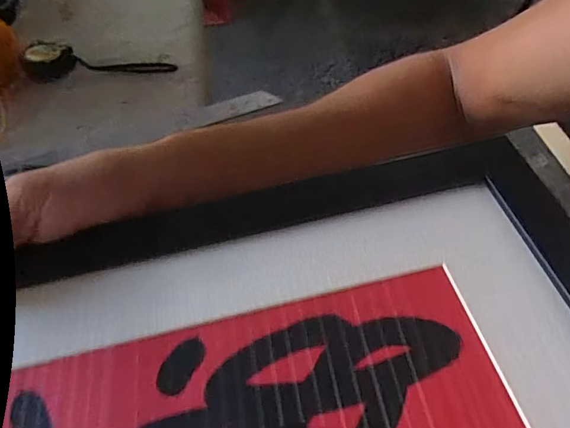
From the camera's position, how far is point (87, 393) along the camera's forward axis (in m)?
0.16

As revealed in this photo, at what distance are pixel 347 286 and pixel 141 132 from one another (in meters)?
0.62

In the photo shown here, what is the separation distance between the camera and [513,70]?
25.3 centimetres

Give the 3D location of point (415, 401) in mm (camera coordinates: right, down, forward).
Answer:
(42, 61, 150)

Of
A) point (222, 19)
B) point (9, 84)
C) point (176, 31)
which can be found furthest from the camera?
point (222, 19)

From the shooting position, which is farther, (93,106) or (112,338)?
(93,106)

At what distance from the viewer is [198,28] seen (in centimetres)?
85.1

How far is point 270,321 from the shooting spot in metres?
0.17

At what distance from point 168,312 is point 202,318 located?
13 mm

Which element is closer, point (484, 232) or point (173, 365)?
point (173, 365)

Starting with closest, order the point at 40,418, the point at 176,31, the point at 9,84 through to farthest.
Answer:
the point at 40,418 → the point at 9,84 → the point at 176,31

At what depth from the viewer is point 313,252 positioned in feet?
0.60

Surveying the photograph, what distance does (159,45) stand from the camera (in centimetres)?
84.3

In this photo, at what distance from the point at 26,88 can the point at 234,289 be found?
2.364 feet

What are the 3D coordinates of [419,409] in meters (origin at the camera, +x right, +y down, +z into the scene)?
(0.043, 0.063, 0.149)

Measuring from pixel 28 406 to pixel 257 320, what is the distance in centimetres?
8.3

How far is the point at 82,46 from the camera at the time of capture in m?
0.84

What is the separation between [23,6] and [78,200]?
0.86 m

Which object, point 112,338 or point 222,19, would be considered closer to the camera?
point 112,338

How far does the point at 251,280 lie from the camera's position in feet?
0.59

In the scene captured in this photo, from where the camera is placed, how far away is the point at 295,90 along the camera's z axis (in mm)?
2048

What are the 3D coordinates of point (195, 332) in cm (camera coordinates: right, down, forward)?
(-3.3, 4.3, 16.9)

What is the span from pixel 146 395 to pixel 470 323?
0.12 metres
